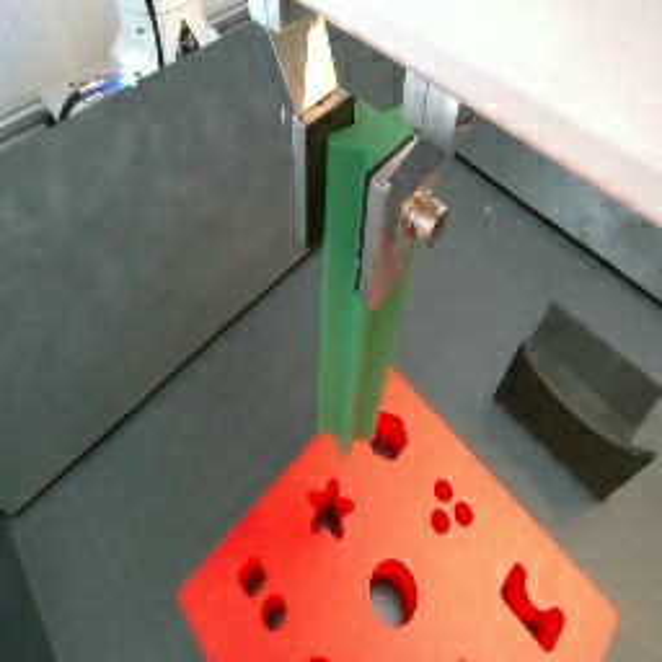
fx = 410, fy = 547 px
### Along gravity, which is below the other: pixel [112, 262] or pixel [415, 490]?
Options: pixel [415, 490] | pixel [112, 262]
pixel [415, 490]

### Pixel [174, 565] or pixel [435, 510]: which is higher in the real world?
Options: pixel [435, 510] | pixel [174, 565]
pixel [435, 510]

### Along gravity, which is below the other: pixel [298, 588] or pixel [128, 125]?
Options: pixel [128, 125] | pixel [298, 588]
pixel [298, 588]

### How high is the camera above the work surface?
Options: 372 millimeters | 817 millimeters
372 millimeters

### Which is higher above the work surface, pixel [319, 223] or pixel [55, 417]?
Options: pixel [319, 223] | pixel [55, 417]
pixel [319, 223]

